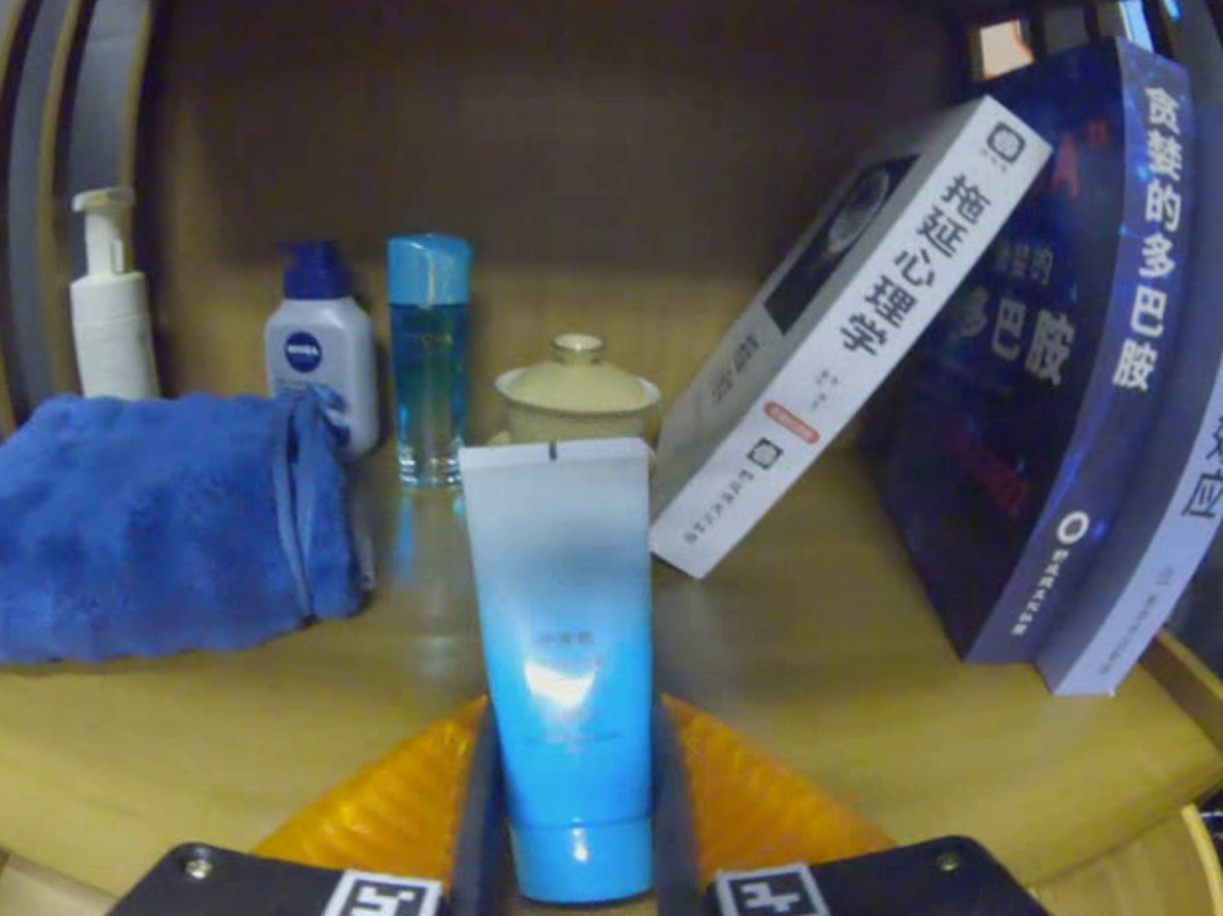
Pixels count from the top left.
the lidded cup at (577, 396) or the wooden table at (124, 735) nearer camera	the wooden table
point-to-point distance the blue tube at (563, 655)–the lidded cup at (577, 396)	7.8 inches
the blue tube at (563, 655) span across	1.3 inches
